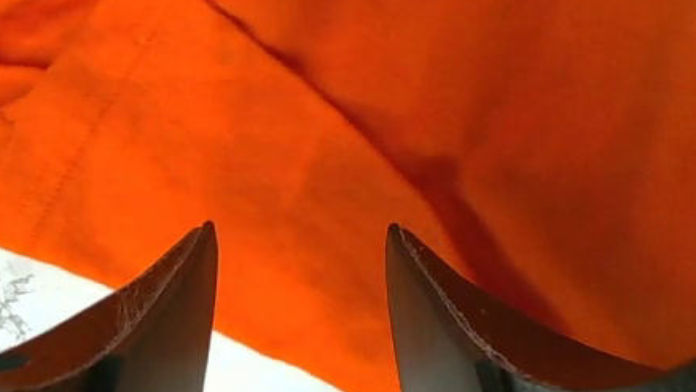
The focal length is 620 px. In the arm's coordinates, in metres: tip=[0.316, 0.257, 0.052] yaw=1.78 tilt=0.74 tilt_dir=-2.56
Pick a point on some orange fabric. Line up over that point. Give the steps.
Orange fabric: at (496, 13)
Spot straight below the gripper: (336, 209)
Gap right in the image ≈ 0.042 m
Gap up in the image ≈ 0.053 m
Image right, in the arm's axes = (cos(yaw), sin(yaw)) = (cos(1.78), sin(1.78)) = (-0.208, 0.978)
Image up, in the arm's axes = (-sin(yaw), cos(yaw)) = (-0.978, -0.208)
Move = gap right × image right + gap up × image up = 0.042 × (-0.208, 0.978) + 0.053 × (-0.978, -0.208) = (-0.061, 0.030) m
Goal = tip + move = (0.316, 0.257) + (-0.061, 0.030) = (0.255, 0.287) m
Length of the move = √((-0.061)² + 0.030²) = 0.068 m
Lined up before moving (within 0.02 m)? 0.068 ≥ 0.02, so no
